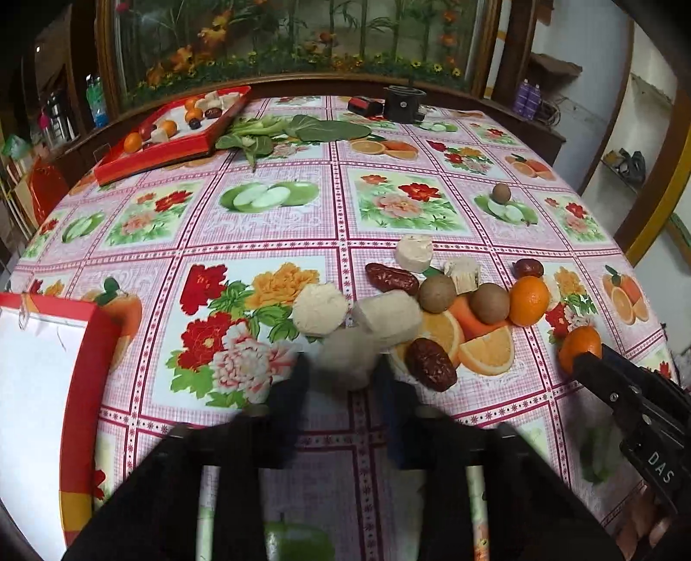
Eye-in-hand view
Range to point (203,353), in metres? about 0.119 metres
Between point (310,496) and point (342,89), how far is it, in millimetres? about 1153 millimetres
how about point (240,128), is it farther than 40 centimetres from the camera no
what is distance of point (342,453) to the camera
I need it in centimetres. about 9.7 centimetres
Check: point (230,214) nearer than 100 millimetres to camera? no
